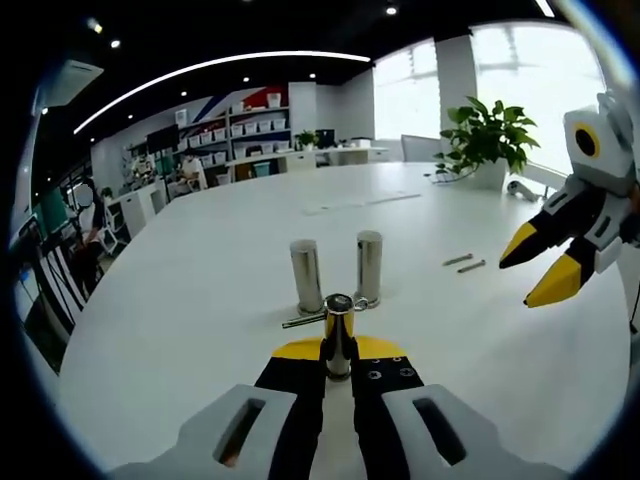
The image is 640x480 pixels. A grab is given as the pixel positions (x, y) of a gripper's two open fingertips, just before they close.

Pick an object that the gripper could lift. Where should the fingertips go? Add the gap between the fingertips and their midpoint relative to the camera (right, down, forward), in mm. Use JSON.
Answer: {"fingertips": [[344, 268], [394, 270]], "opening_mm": 41, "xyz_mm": [29, 20, 170]}

